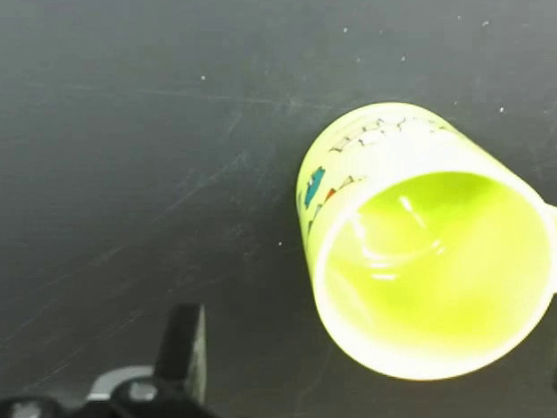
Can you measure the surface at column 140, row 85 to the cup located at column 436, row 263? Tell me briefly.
I'd say 15.5 cm.
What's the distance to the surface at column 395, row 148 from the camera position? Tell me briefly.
It's about 23.2 cm away.
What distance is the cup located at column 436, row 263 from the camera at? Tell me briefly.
It's about 30.0 cm away.
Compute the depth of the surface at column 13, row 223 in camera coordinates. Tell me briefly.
Maybe 31.1 cm.
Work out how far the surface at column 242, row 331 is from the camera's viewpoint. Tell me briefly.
Roughly 34.0 cm from the viewpoint.
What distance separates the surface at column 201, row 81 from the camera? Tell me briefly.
Approximately 29.3 cm.
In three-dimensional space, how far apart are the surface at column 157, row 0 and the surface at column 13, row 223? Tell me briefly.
Approximately 12.5 cm.
